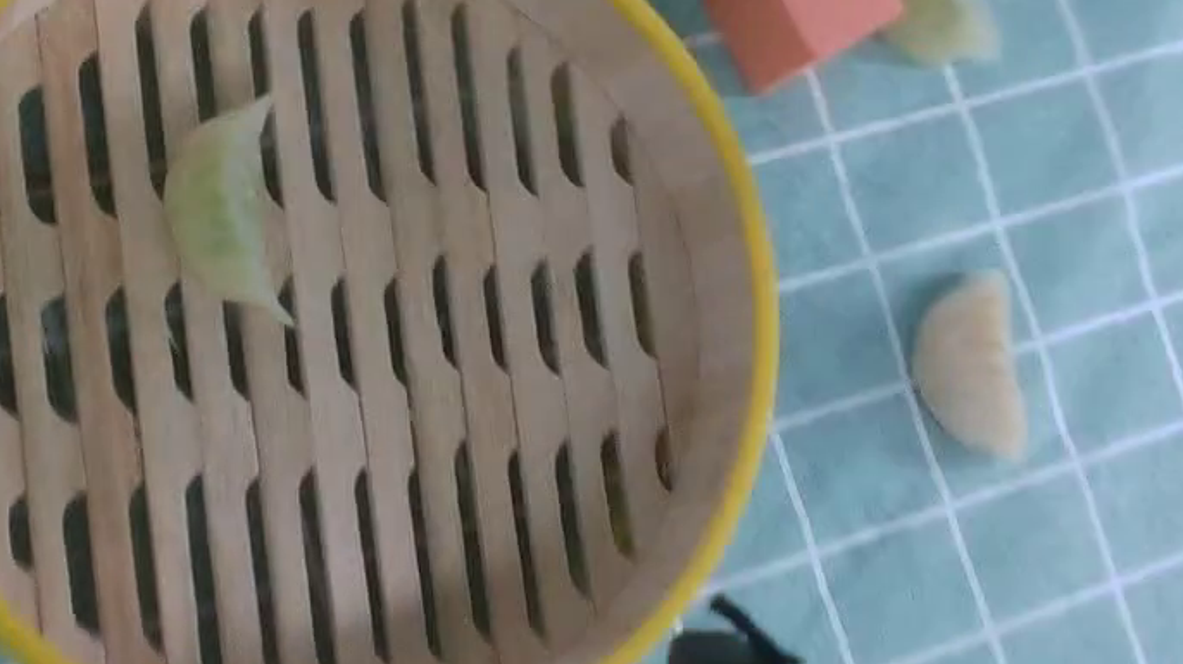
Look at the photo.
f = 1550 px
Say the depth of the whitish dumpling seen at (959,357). around 45.0 cm
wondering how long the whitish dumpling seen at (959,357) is around 4.8 cm
